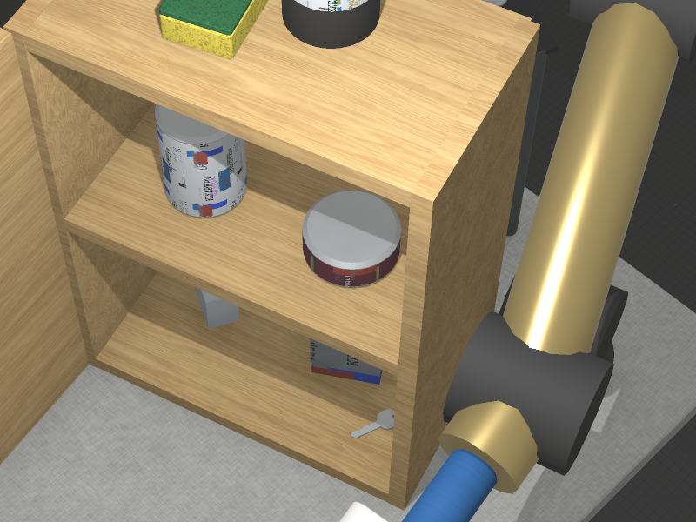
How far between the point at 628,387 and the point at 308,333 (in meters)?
0.41

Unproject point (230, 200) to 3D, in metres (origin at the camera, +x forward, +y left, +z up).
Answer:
(1.378, 0.104, 0.053)

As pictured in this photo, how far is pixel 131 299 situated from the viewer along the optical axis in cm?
160.6

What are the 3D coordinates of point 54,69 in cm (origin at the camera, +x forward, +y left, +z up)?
(126.3, 23.7, 15.5)

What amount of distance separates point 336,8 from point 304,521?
1.819ft

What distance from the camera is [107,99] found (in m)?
1.37

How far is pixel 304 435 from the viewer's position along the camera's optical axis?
1.53m

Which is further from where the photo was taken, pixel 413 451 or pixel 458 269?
pixel 413 451

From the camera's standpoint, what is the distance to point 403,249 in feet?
4.50

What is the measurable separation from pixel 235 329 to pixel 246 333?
0.01 metres

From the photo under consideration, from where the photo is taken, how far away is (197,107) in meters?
1.16

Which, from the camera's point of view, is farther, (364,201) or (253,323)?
(253,323)

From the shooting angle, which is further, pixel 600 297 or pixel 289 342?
pixel 289 342

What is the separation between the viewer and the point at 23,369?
57.97 inches

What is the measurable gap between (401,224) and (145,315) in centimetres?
34.9

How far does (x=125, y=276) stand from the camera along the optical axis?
156.7 cm

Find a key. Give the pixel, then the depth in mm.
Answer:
[380, 422], 1537 mm

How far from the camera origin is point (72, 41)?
3.911ft
